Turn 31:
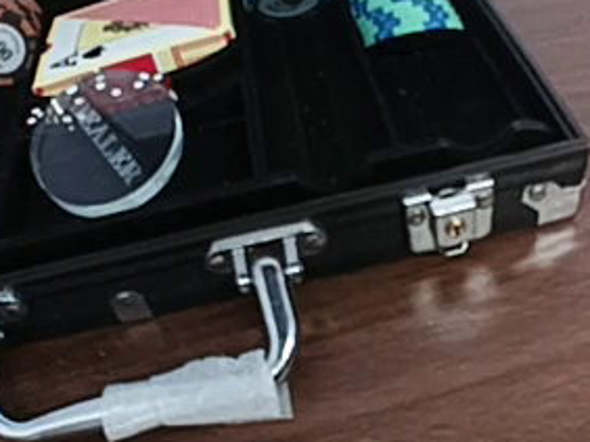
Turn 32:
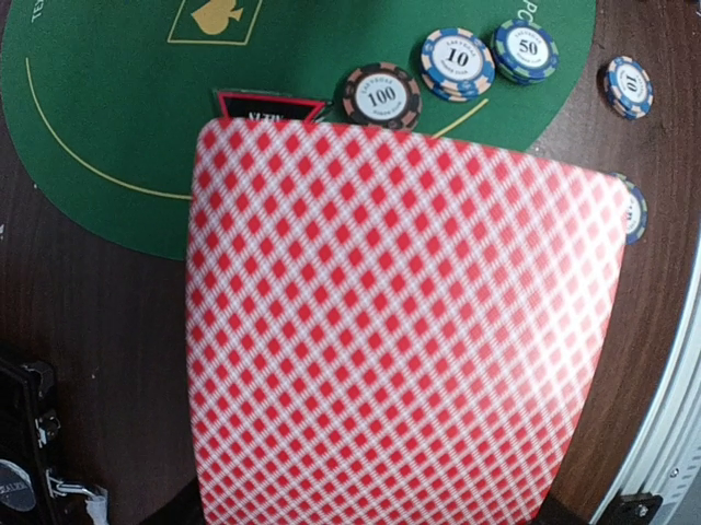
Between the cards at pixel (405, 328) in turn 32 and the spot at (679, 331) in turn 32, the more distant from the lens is the spot at (679, 331) in turn 32.
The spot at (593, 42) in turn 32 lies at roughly 0.180 m from the camera.
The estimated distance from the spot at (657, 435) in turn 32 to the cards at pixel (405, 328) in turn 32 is 0.321 m.
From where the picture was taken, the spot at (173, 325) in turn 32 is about 0.202 m away.
